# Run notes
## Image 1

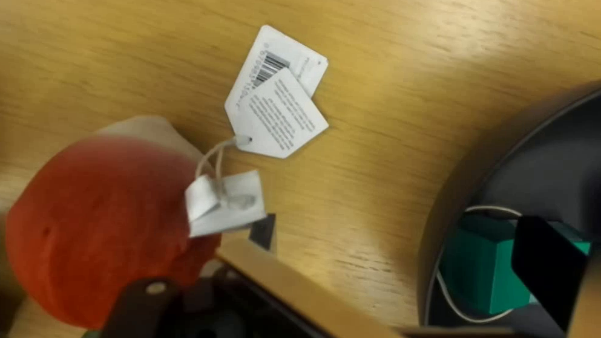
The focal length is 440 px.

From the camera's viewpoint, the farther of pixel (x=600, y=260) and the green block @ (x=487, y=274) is the green block @ (x=487, y=274).
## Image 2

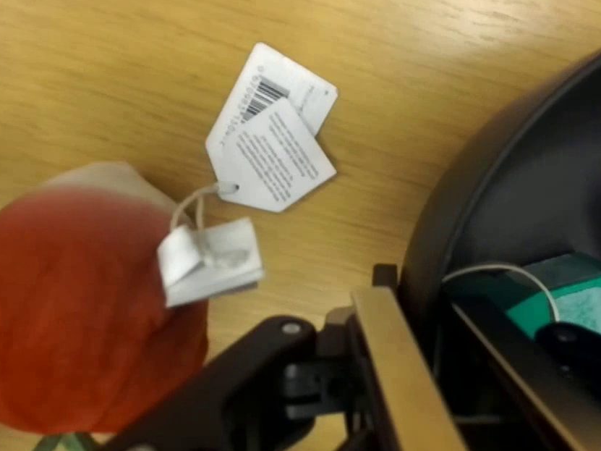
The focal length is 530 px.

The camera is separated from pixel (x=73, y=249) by 132 mm.
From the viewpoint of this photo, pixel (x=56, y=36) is 175 mm away.
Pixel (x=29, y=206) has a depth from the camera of 145 mm.
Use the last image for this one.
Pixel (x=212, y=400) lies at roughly 95 mm from the camera.
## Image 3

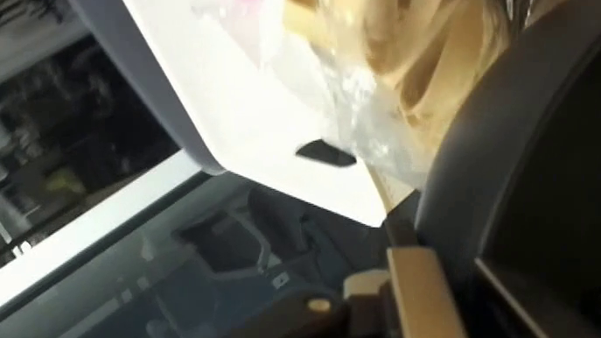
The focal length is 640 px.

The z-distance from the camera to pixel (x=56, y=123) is 3844 mm.
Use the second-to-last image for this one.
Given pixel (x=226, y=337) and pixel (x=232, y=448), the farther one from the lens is pixel (x=226, y=337).
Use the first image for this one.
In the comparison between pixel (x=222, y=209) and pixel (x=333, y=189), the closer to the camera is pixel (x=222, y=209).
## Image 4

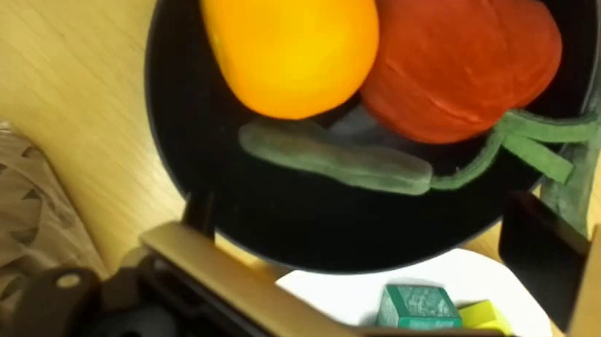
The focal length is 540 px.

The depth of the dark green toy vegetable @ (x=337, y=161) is 241 mm.
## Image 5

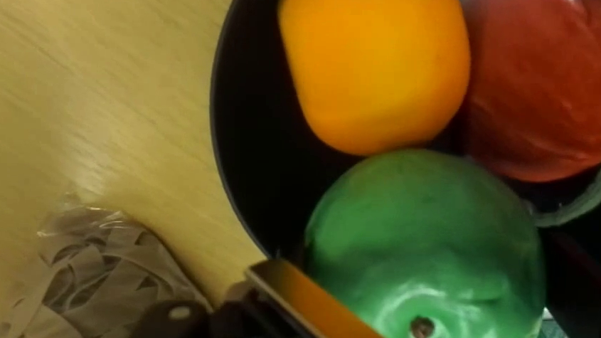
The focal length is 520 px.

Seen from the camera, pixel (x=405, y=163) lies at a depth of 150 mm.
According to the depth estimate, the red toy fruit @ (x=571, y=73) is 157 mm from the camera.
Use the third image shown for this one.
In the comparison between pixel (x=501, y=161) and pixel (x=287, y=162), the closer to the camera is pixel (x=501, y=161).
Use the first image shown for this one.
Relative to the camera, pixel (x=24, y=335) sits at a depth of 229 mm.
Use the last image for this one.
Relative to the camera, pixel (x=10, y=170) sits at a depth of 258 mm.
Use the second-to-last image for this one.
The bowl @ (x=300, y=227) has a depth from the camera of 254 mm.
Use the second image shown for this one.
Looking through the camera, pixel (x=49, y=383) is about 130 mm away.
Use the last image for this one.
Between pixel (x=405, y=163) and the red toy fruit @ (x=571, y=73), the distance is 60 mm.
